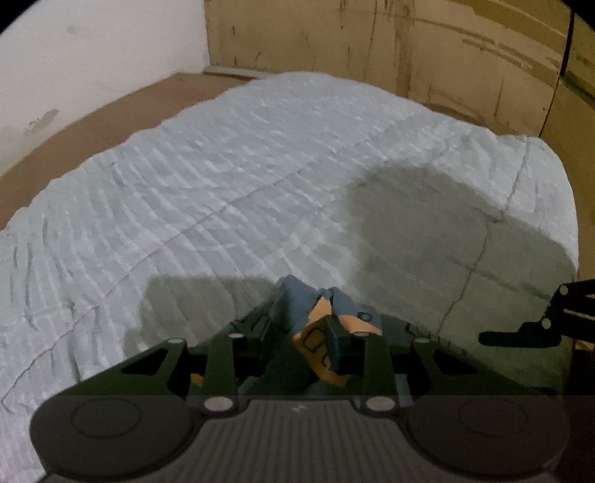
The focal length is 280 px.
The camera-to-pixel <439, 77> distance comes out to 49.4cm.
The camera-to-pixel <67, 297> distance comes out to 19.1cm.
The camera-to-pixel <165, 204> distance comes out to 25.7cm.
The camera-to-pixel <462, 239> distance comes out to 22.8cm.
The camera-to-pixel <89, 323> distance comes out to 17.9cm.
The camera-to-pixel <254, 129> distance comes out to 36.1cm.
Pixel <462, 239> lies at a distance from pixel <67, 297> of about 38.3cm.
